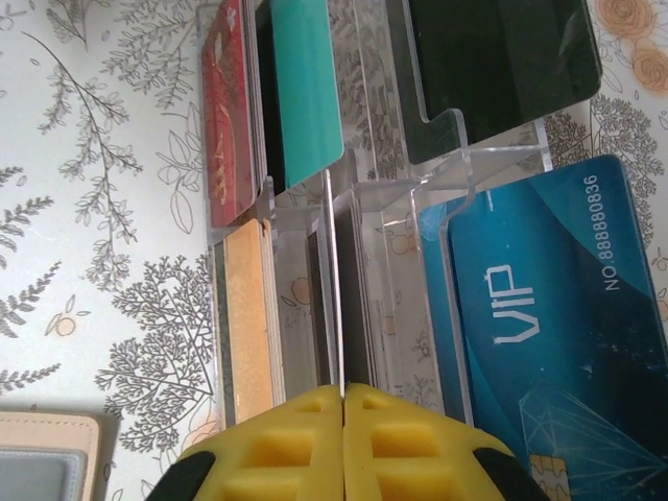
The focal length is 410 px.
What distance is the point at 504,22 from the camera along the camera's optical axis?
109 millimetres

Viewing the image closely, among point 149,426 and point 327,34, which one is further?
point 149,426

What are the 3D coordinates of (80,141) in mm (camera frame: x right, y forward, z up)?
(-117, 185, 50)

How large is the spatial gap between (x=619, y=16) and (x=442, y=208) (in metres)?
0.224

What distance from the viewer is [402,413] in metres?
0.075

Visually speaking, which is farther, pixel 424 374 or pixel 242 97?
pixel 424 374

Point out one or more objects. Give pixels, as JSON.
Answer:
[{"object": "clear stand", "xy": [459, 168]}, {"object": "thin grey card", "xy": [332, 283]}]

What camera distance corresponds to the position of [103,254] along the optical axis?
178 mm

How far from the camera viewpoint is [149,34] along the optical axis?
0.198m

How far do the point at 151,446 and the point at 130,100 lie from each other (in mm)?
155

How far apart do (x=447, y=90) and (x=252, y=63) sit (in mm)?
71

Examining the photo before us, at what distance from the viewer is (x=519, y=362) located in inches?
4.10

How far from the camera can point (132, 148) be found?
18.7 cm

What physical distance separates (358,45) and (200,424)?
0.198 meters

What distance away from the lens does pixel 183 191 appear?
0.187 m

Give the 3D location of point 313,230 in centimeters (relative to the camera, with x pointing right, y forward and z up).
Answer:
(-0.9, 15.3, 0.7)

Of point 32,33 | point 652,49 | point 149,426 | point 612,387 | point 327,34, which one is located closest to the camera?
point 612,387

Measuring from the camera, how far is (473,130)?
0.113 metres
